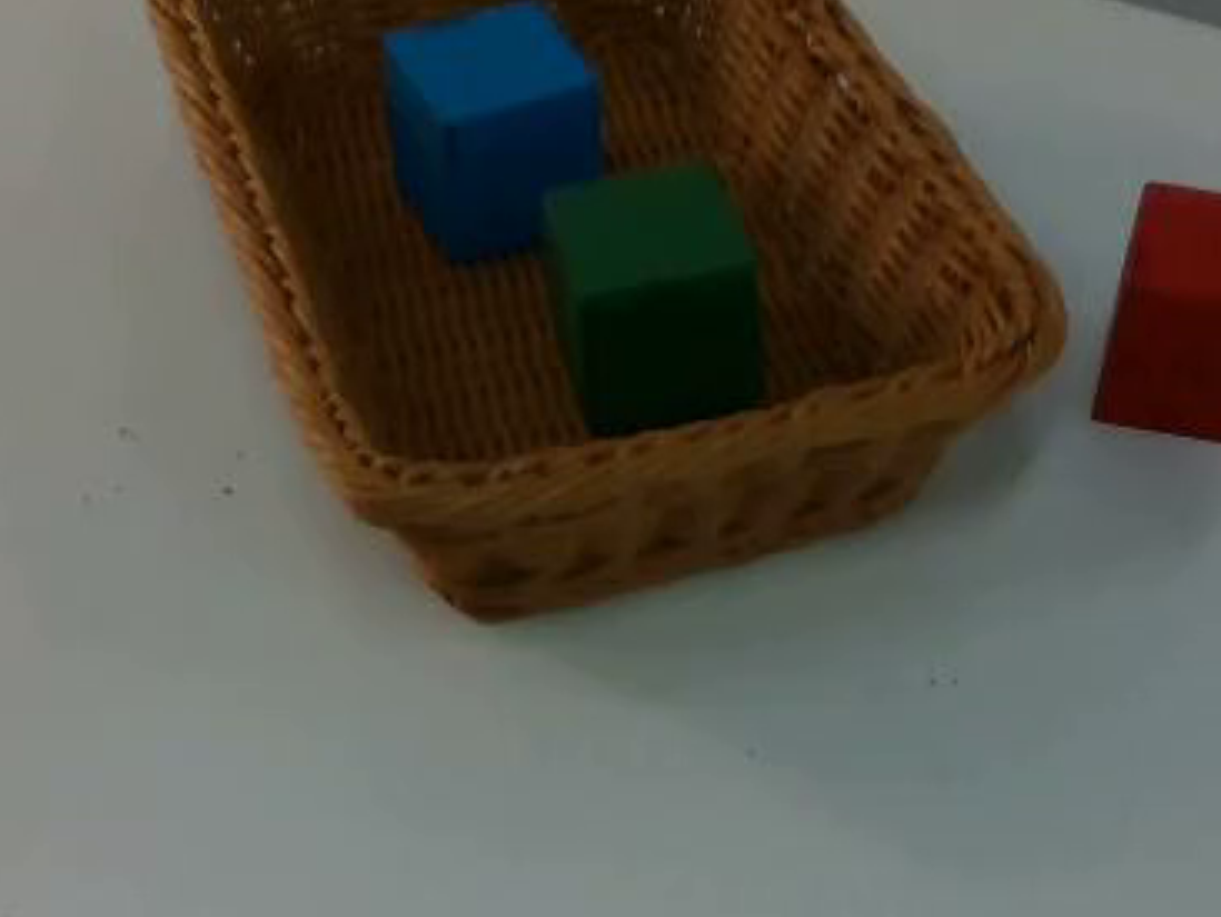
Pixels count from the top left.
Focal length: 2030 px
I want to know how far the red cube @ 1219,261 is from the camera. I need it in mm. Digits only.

553

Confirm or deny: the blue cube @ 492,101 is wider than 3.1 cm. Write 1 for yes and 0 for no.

1

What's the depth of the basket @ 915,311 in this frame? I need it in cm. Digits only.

56.2

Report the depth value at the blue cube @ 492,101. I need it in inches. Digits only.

22.8

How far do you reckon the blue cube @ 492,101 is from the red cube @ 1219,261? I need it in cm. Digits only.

20.6

